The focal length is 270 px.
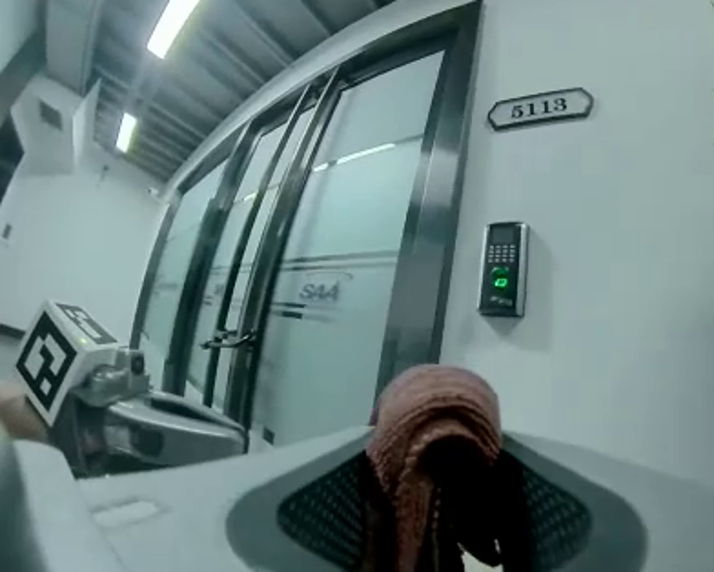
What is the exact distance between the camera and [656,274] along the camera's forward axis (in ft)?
0.933

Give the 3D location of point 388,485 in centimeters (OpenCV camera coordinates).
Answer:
(0.6, 5.9, 7.1)

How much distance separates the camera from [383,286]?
0.745 meters

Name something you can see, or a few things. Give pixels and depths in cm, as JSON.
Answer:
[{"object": "room number plate", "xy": [540, 108], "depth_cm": 52.0}]

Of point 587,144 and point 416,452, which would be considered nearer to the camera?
point 416,452

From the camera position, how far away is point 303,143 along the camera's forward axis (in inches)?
47.51

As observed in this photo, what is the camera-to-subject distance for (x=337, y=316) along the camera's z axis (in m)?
0.832

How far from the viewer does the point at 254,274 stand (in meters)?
1.071

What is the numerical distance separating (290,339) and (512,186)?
81.9cm

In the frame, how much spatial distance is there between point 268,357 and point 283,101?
1.728 metres

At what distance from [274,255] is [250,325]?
284mm

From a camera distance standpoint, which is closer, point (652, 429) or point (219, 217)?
point (652, 429)

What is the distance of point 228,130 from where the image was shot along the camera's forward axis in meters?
2.721

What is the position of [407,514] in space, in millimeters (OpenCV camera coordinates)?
(11, 68, 67)

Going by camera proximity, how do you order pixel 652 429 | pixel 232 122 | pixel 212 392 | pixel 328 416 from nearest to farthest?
pixel 652 429 → pixel 328 416 → pixel 212 392 → pixel 232 122

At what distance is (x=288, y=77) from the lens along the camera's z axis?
2.086 m

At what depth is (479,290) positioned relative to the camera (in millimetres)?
474

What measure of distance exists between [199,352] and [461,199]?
5.093 feet
